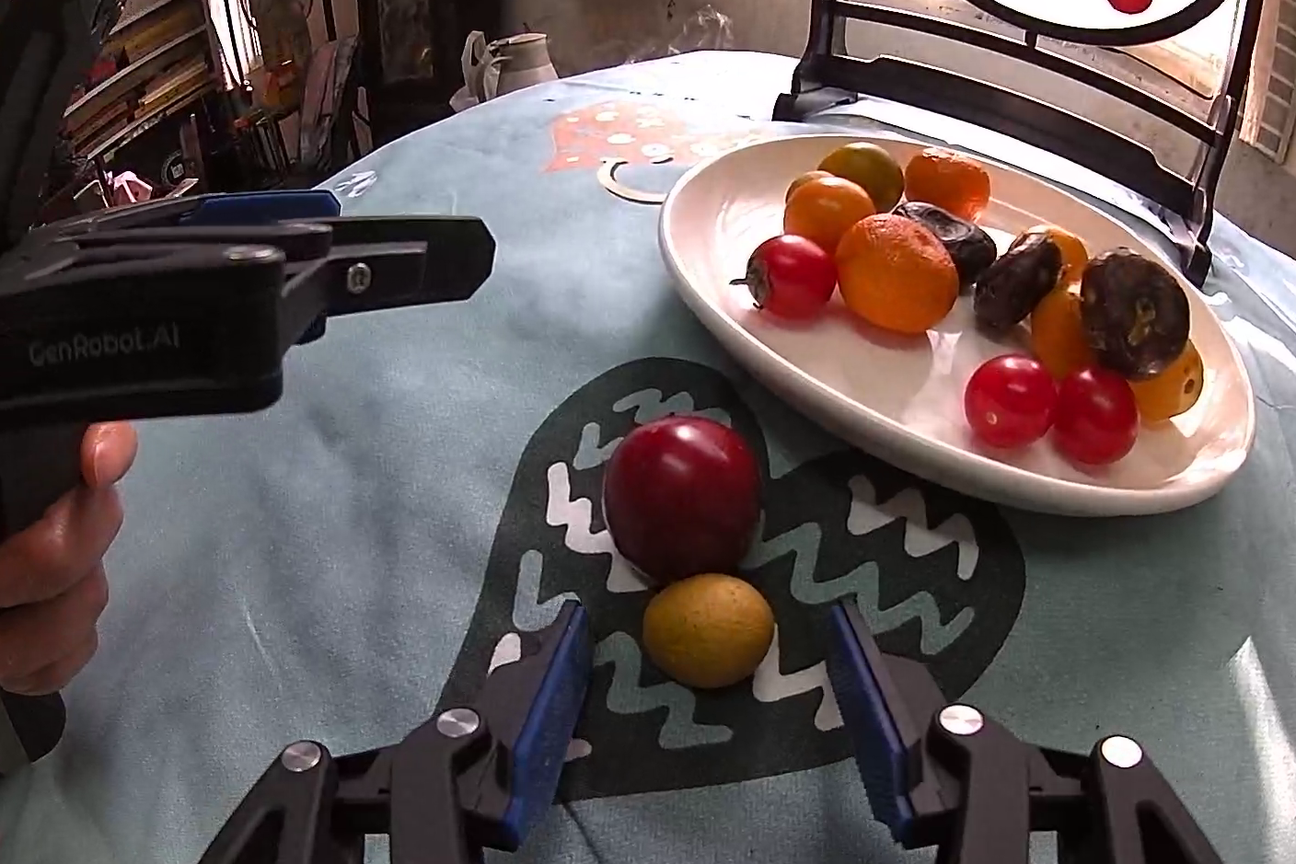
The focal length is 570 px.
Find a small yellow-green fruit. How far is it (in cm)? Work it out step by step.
Location: (707, 631)
Edge pixels: (642, 631), (773, 631)
Apparent size = 773 - 642 = 131 px
Real size: about 2.8 cm
Depth = focal length * real size / apparent size = 570 * 2.8 / 131 = 12.2 cm
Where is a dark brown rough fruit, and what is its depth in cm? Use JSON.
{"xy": [1136, 311], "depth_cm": 13.2}
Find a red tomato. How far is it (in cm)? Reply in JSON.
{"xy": [1008, 395], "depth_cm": 14.2}
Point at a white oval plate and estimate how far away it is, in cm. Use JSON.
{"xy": [881, 390], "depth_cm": 17.4}
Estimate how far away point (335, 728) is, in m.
0.107
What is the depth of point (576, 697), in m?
0.107
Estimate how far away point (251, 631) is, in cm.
12.0
